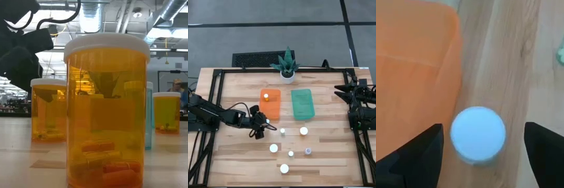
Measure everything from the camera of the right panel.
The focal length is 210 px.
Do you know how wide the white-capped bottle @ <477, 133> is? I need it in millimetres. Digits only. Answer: 26
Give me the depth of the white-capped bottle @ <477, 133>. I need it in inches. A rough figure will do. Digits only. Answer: 4
